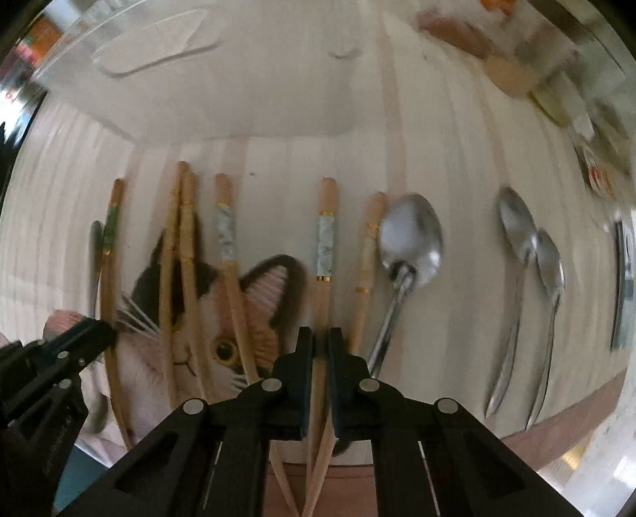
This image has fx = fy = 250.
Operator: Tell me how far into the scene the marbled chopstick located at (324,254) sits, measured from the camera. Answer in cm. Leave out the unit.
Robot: 12
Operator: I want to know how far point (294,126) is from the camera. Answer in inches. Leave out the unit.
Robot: 5
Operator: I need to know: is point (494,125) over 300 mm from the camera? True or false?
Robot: false
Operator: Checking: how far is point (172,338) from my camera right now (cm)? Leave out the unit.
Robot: 11
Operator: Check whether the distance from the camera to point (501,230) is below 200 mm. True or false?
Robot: true
